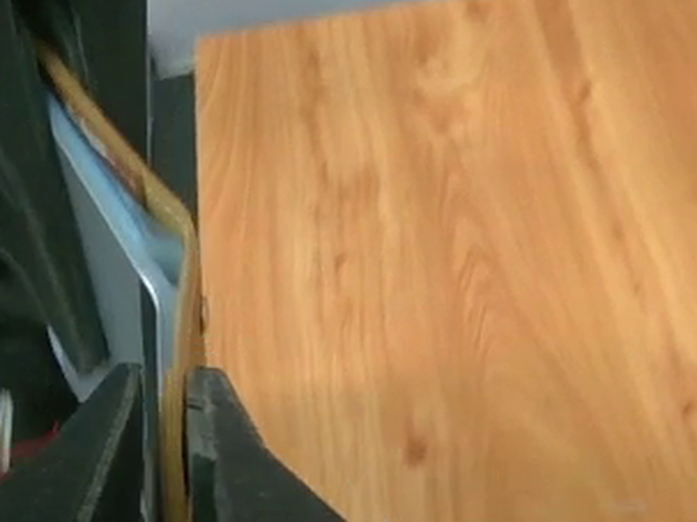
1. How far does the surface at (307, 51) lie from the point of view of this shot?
About 71.3cm
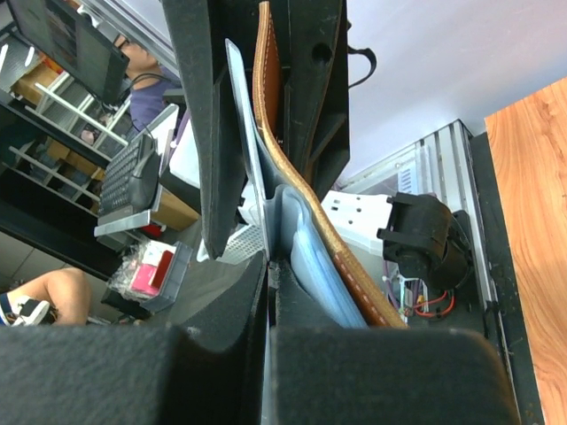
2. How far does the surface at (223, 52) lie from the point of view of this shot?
About 15.9cm
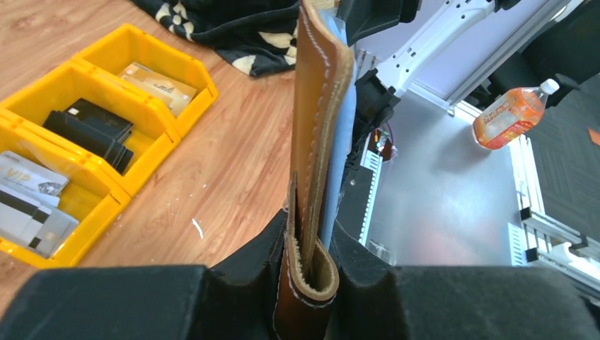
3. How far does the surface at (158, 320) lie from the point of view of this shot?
About 3.1cm
